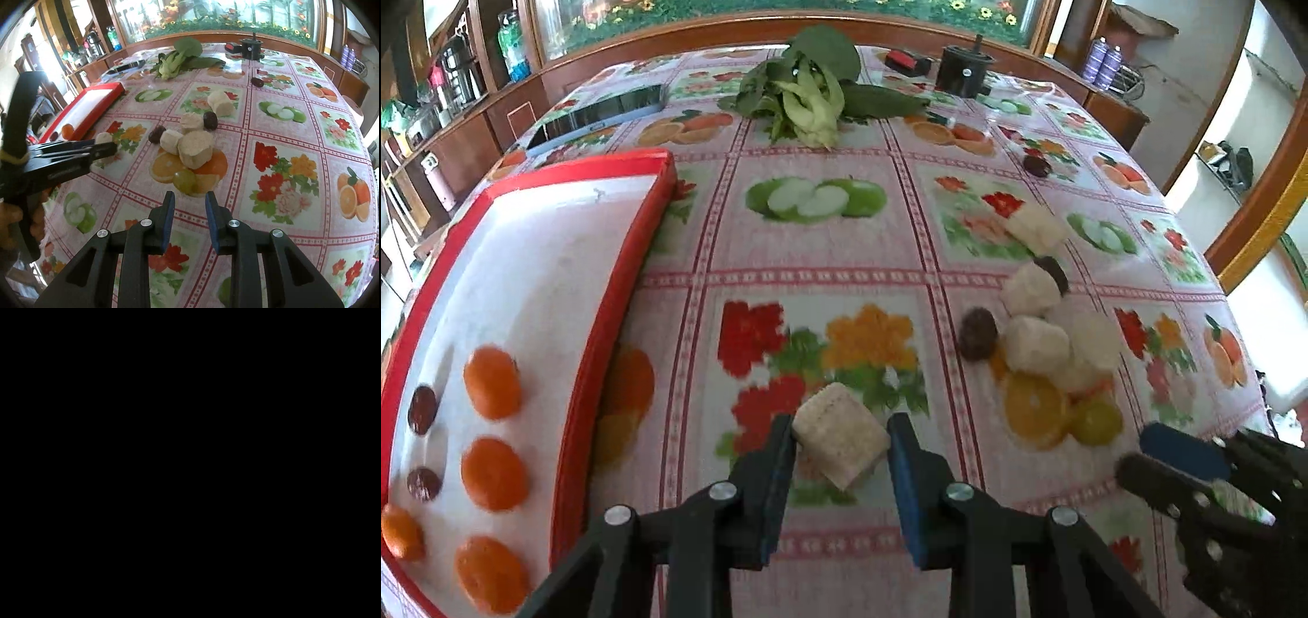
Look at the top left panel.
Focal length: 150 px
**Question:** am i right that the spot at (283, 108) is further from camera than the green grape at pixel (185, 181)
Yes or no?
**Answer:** Yes

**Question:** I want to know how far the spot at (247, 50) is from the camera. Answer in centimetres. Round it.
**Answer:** Roughly 30 cm.

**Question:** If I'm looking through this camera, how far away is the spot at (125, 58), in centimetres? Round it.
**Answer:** Its depth is about 52 cm.

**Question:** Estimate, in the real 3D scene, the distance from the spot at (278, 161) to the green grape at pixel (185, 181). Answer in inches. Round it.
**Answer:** Estimated: 4 in.

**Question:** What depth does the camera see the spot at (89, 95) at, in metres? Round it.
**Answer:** I'd estimate 0.35 m.

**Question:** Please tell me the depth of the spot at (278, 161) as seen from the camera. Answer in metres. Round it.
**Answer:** That's 0.15 m.

